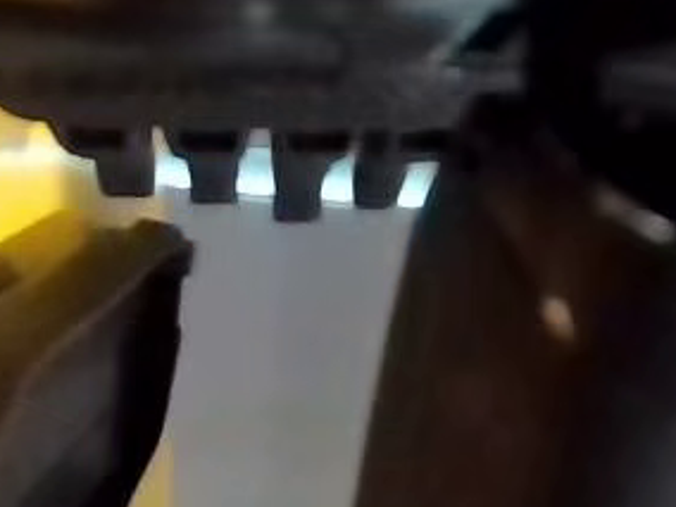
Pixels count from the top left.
What's the distance to the surface at x=429, y=265 from the camera position? Give it in centimetres. A rough figure will do.
approx. 7 cm
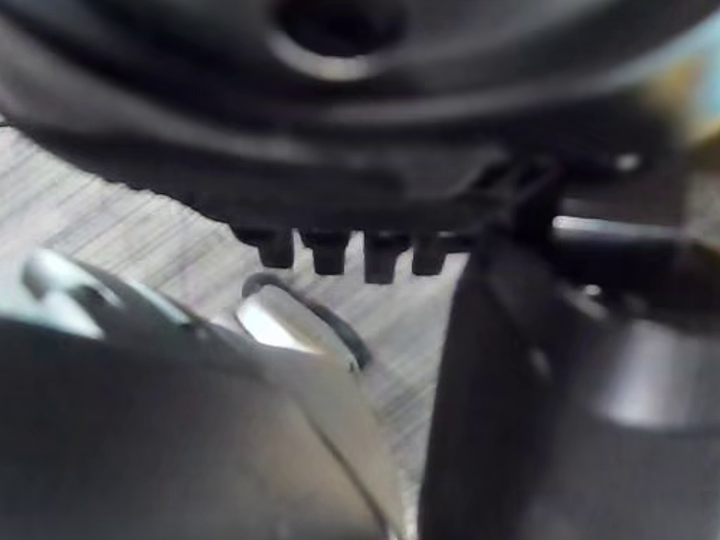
What's the distance to the surface at x=310, y=487 from the camera position? Give it in centimetres. A rough figure will do.
approx. 6 cm
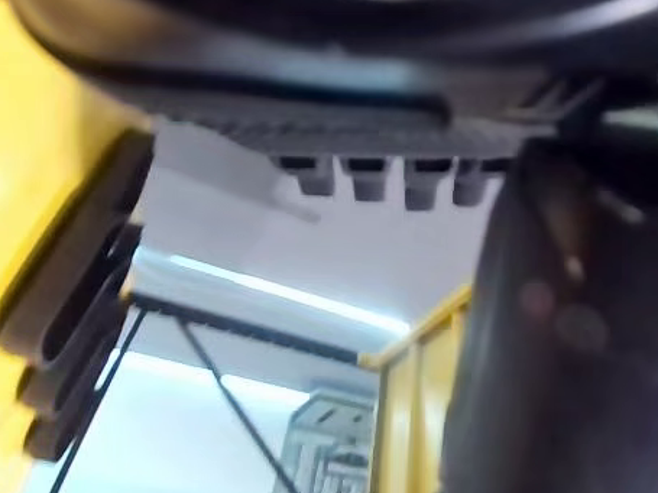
What's the distance to the surface at x=476, y=197 from the camera position? Give it in centimetres. A rough figure will do.
approx. 11 cm
